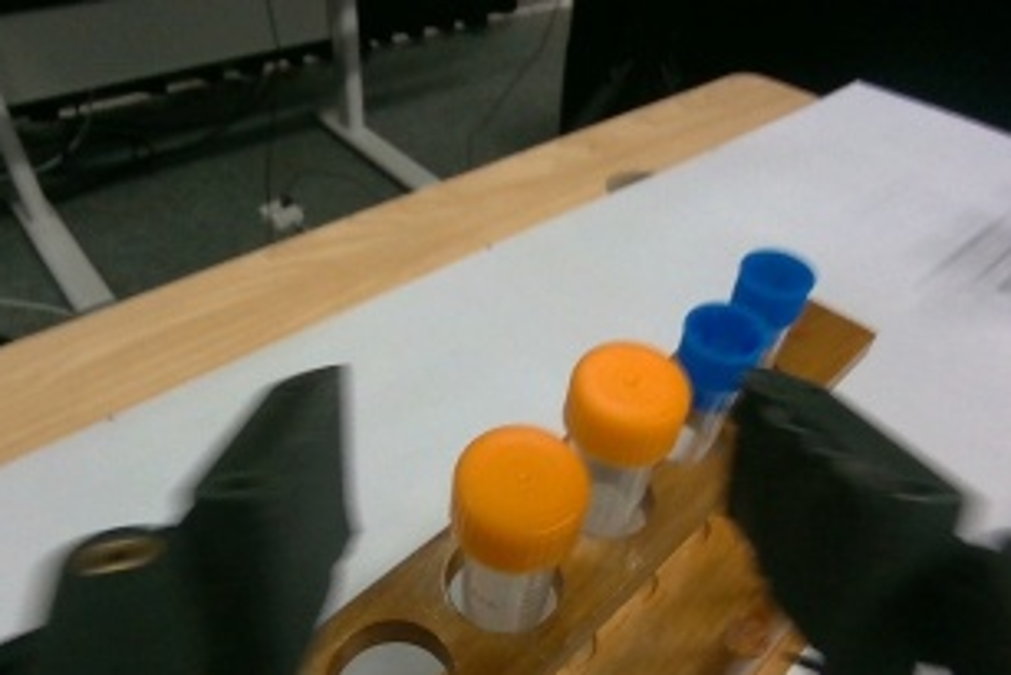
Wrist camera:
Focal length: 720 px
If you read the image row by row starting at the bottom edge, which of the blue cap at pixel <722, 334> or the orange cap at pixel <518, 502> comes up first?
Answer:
The orange cap
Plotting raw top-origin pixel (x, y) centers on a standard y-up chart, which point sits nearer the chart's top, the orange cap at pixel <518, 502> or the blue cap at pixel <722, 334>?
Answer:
The orange cap
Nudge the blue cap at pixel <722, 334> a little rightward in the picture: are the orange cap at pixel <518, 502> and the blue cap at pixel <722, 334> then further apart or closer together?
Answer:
Further apart
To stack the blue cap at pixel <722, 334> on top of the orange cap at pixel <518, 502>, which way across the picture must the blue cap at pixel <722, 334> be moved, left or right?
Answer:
Left
